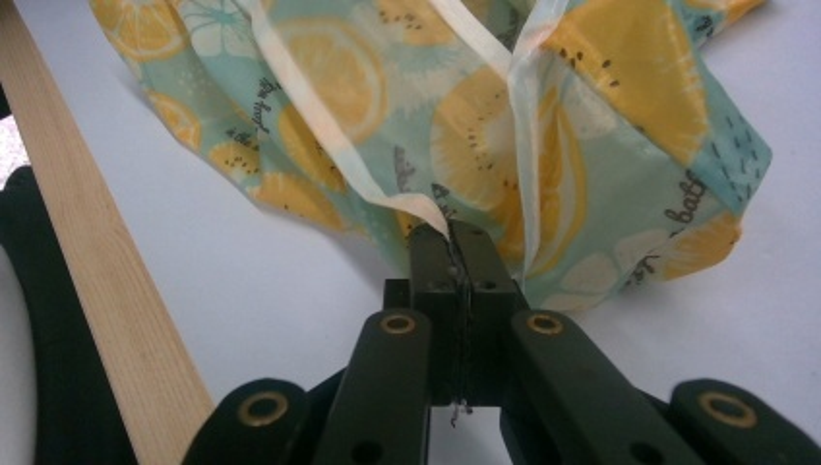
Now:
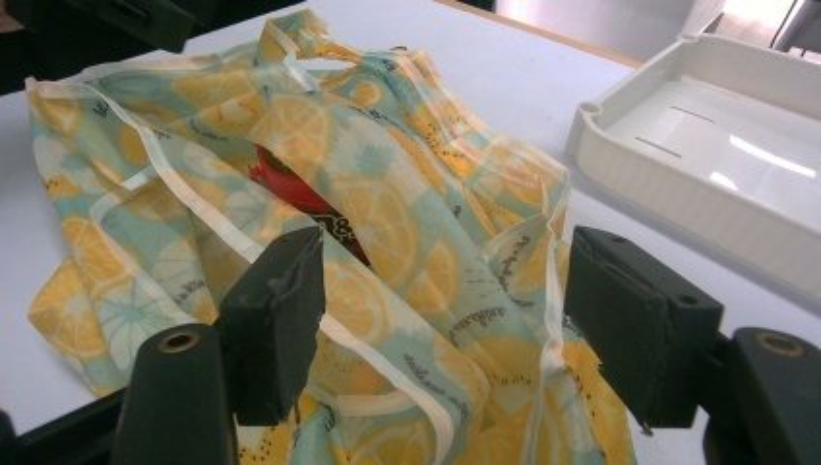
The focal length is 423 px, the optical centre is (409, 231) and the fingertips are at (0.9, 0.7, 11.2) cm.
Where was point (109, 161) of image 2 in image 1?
out of view
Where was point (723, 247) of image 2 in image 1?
out of view
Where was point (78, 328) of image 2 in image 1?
[138, 22]
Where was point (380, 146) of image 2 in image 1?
out of view
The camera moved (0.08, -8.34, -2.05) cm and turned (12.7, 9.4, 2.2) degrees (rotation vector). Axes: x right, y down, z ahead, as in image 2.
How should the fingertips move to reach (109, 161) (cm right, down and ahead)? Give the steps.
In image 1: out of view, so can't triangulate
Depth by eye ≈ 21.0 cm
Right of the camera ≈ -15.1 cm
Down from the camera ≈ -3.5 cm
From the fingertips = (right, down, depth) - fingertips = (-15.1, -3.5, 21.0) - (0.9, 0.7, 11.2) = (-16.0, -4.2, 9.8) cm
Between the fingers? no
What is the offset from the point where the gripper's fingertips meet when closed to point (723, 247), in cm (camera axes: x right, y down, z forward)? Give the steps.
In image 1: out of view, so can't triangulate
Depth by eye ≈ 23.9 cm
Right of the camera ≈ 17.9 cm
Down from the camera ≈ 0.9 cm
From the fingertips = (right, down, depth) - fingertips = (17.9, 0.9, 23.9) - (0.9, 0.7, 11.2) = (17.0, 0.2, 12.7) cm
Between the fingers? no
